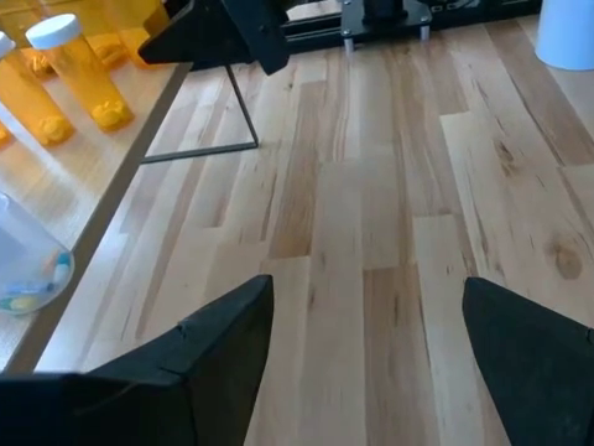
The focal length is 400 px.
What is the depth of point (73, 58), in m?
0.220
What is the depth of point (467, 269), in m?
0.309
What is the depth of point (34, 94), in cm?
23.2
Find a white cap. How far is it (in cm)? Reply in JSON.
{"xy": [56, 31], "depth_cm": 20.7}
